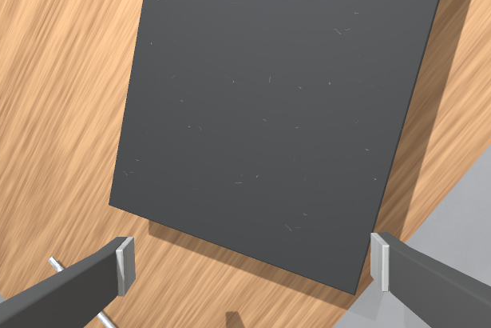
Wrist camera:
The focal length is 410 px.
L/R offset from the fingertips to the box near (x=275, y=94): Right by 0.01 metres
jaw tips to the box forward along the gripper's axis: 0.04 metres
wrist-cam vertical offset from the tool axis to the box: Up by 0.06 metres
